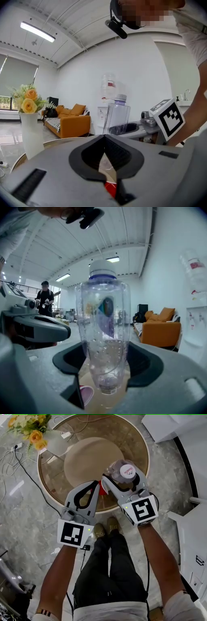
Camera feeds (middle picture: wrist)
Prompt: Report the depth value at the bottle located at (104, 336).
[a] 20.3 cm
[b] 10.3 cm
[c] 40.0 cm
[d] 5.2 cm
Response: [d]

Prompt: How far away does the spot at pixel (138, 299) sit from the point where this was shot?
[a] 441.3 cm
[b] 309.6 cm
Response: [b]

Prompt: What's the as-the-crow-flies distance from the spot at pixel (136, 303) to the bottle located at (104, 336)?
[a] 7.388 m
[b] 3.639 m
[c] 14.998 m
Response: [b]

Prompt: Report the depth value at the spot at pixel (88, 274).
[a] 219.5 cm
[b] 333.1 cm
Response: [b]

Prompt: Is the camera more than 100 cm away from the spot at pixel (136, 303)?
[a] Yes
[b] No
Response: [a]

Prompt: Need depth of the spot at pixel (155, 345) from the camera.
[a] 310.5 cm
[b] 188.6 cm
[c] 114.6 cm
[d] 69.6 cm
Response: [d]

